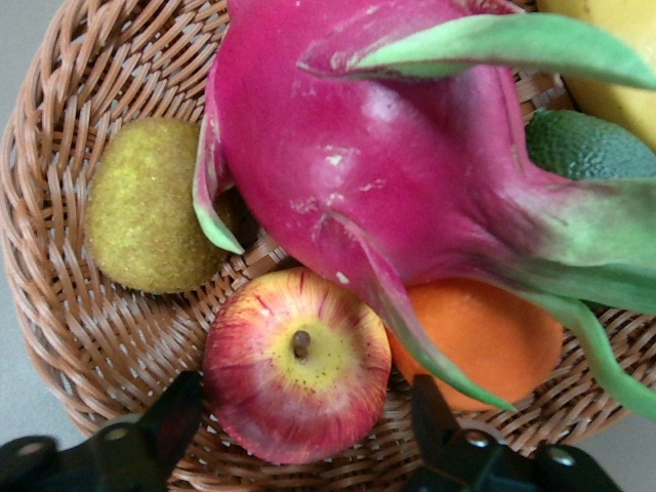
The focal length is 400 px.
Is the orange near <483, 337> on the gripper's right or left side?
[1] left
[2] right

[2] right

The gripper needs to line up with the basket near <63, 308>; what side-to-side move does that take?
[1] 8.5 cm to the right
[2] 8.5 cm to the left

[2] 8.5 cm to the left

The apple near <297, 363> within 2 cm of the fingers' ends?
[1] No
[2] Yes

[1] No

